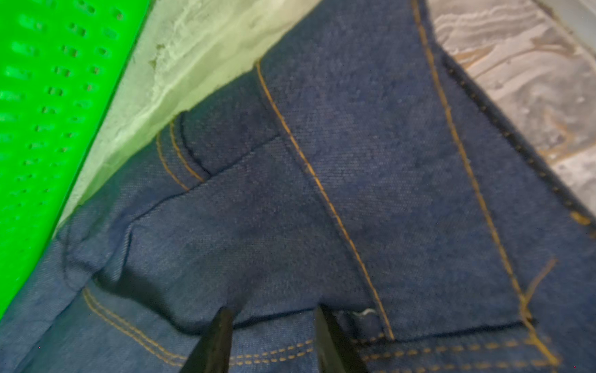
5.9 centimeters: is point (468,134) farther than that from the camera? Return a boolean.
true
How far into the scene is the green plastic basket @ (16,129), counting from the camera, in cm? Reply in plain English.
That's 7.1 centimeters.
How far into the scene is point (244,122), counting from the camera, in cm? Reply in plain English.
Point (244,122) sits about 7.7 centimeters away.
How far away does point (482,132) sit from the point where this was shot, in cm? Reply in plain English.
Maybe 7.7 centimeters.
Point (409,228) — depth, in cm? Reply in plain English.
Roughly 8.0 centimeters from the viewpoint.
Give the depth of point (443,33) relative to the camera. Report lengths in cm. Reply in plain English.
Around 8.3 centimeters.
